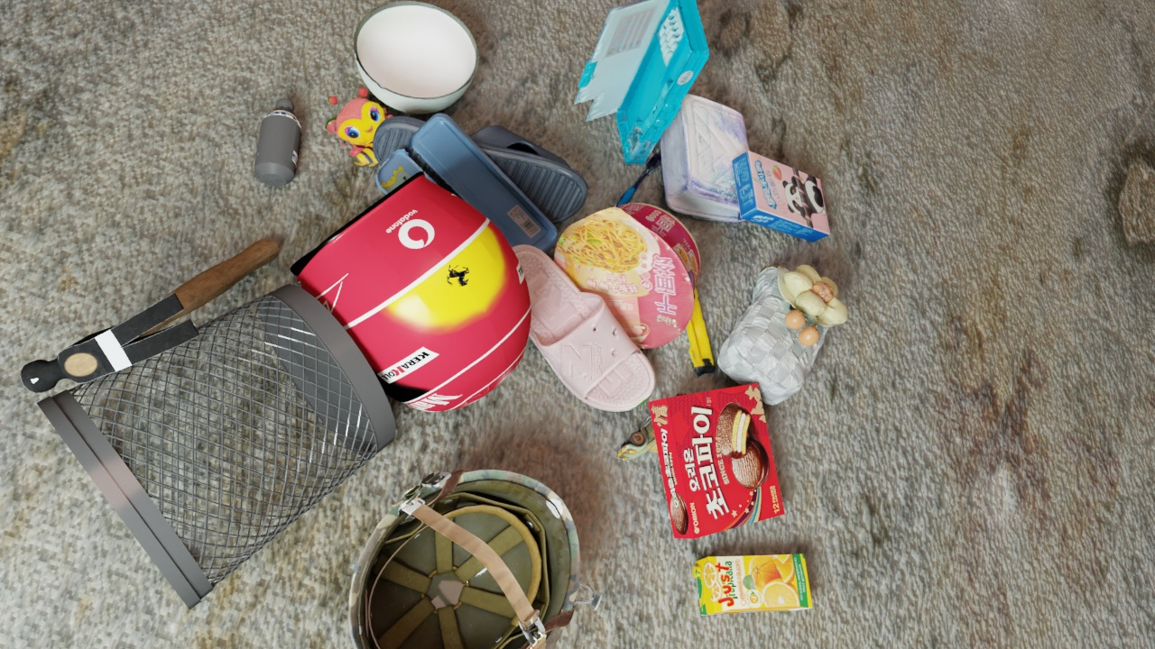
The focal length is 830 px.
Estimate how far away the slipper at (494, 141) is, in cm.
101.8
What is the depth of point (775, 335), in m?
0.95
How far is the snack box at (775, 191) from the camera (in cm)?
110.9
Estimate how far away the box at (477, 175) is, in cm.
97.1
